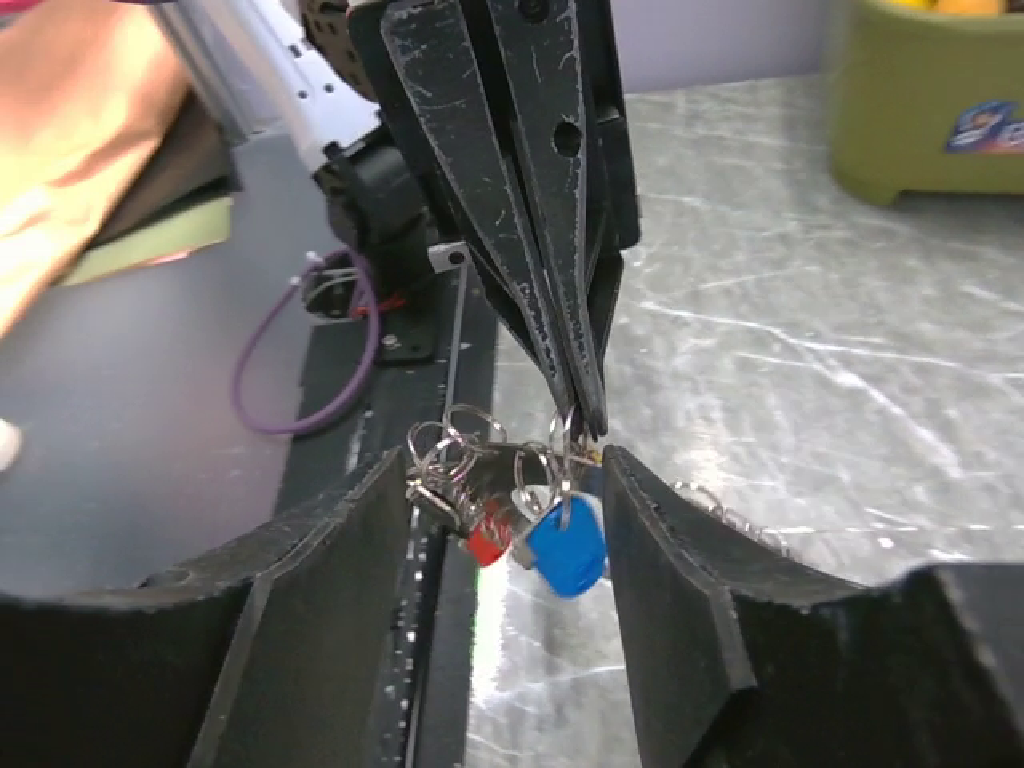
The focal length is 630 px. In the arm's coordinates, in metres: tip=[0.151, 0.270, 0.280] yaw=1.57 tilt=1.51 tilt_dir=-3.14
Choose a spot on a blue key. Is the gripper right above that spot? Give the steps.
Blue key: pixel (570, 556)
Where the gripper would land: (524, 526)
Offset right in the image ≈ 0.013 m
Offset up in the image ≈ -0.006 m
Image right, in the arm's axes = (cos(yaw), sin(yaw)) = (cos(1.57), sin(1.57)) = (0.001, 1.000)
Image up, in the arm's axes = (-sin(yaw), cos(yaw)) = (-1.000, 0.001)
Move = offset right × image right + offset up × image up = 0.013 × (0.001, 1.000) + (-0.006) × (-1.000, 0.001) = (0.006, 0.013) m
Target = tip + move = (0.151, 0.270) + (0.006, 0.013) = (0.157, 0.283) m
Length of the move = √(0.006² + 0.013²) = 0.014 m
Lined up (within 0.02 m)? 0.014 < 0.02, so yes
